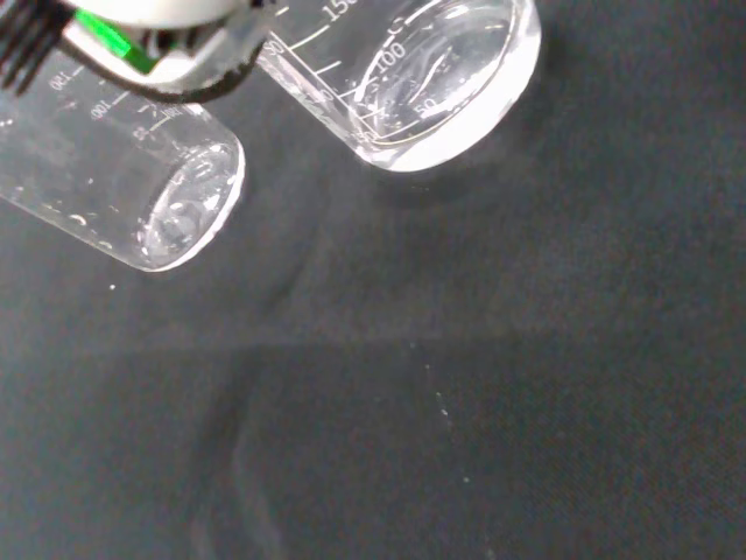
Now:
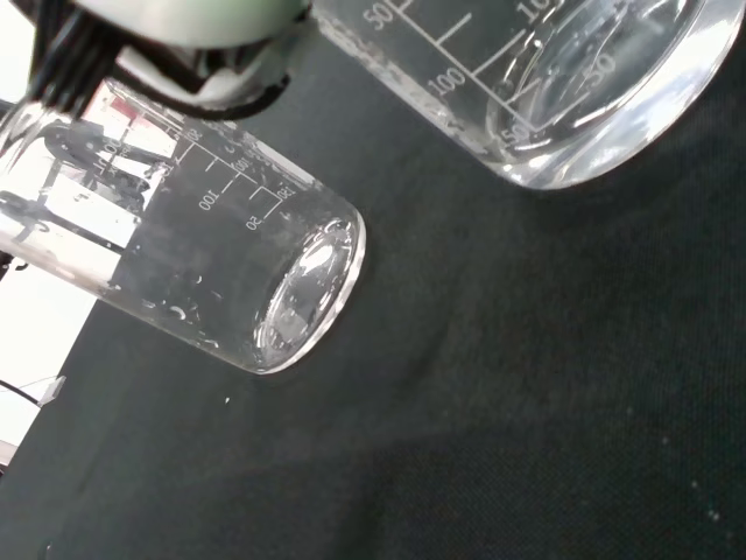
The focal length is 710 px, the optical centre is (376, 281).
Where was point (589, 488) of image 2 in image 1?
[382, 391]
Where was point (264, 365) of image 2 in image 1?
[149, 265]
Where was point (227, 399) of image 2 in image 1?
[113, 286]
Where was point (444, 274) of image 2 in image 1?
[306, 218]
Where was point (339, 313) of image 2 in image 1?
[219, 231]
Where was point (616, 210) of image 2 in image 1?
[429, 200]
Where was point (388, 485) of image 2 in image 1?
[252, 376]
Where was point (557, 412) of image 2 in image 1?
[371, 339]
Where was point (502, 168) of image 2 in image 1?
[356, 151]
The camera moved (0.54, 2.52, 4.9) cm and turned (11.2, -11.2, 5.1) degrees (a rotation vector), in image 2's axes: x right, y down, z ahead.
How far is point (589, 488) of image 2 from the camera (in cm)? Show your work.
Match in image 1: (382, 391)
Lens distortion: small
With the camera's turn undone = (382, 391) rotated by (-11.2, 11.2, -5.1) degrees = (544, 537)
Disparity in y = 537 - 488 = 49 px
Pixels from centre = 537 - 281 = 256 px
Depth = (focal length * move down - pixels from centre * move ahead) / disparity = (710 * 2.52 - 256 * 4.9) / 49 = (1789.2 - 1254.4) / 49 = 534.8 / 49 = 10.9 cm
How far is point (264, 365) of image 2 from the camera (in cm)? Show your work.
Match in image 1: (149, 265)
Lens distortion: small
With the camera's turn undone = (149, 265) rotated by (-11.2, 11.2, -5.1) degrees = (298, 417)
Disparity in y = 417 - 365 = 52 px
Pixels from centre = 417 - 281 = 136 px
Depth = (focal length * move down - pixels from centre * move ahead) / disparity = (710 * 2.52 - 136 * 4.9) / 52 = (1789.2 - 666.4) / 52 = 1122.8 / 52 = 21.6 cm
